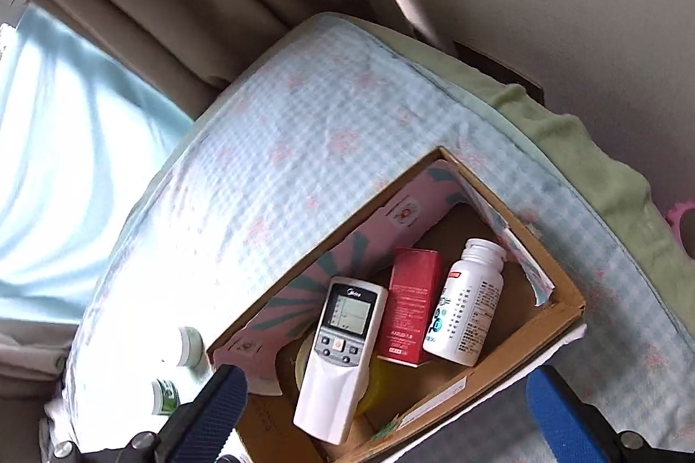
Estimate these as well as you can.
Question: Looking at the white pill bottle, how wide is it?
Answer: 1.9 in

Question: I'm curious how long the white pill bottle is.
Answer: 4.3 in

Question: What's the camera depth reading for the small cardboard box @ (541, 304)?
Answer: 10.5 in

